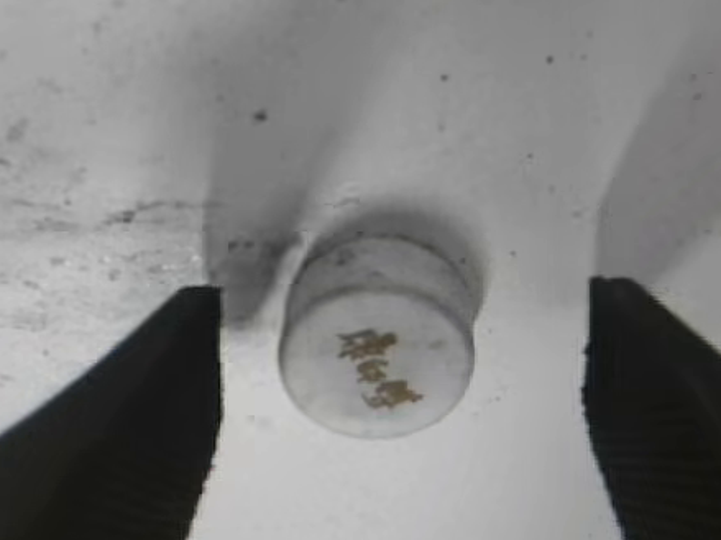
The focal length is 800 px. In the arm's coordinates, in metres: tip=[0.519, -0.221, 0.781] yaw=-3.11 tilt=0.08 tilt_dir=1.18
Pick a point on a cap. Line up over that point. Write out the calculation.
Cap: at (376, 337)
Where the gripper would land: (408, 343)
Gap right in the image ≈ -0.004 m
Gap up in the image ≈ 0.006 m
Image right, in the arm's axes = (cos(yaw), sin(yaw)) = (cos(-3.11), sin(-3.11)) = (-1.000, -0.032)
Image up, in the arm's axes = (-sin(yaw), cos(yaw)) = (0.032, -1.000)
Move = gap right × image right + gap up × image up = -0.004 × (-1.000, -0.032) + 0.006 × (0.032, -1.000) = (0.004, -0.006) m
Target = tip + move = (0.519, -0.221) + (0.004, -0.006) = (0.523, -0.227) m
Length of the move = √(0.004² + (-0.006)²) = 0.007 m
Lined up already (within 0.02 m)? 0.007 < 0.02, so yes
